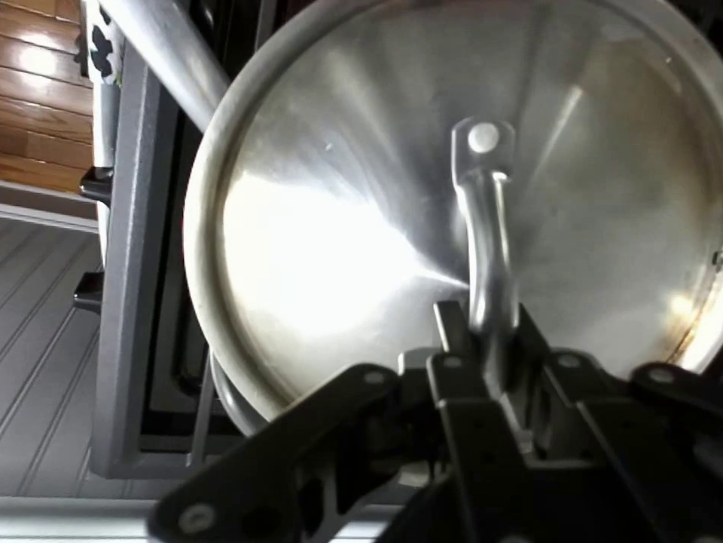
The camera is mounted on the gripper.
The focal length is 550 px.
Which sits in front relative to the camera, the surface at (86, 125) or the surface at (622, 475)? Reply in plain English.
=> In the comparison between the surface at (86, 125) and the surface at (622, 475), the closer to the camera is the surface at (622, 475).
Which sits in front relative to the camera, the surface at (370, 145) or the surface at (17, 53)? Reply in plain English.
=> In the comparison between the surface at (370, 145) and the surface at (17, 53), the closer to the camera is the surface at (370, 145).
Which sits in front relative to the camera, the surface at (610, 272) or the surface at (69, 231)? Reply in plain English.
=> In the comparison between the surface at (610, 272) and the surface at (69, 231), the closer to the camera is the surface at (610, 272).
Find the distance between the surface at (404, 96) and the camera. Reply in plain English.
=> The surface at (404, 96) sits 17.0 centimeters from the camera.
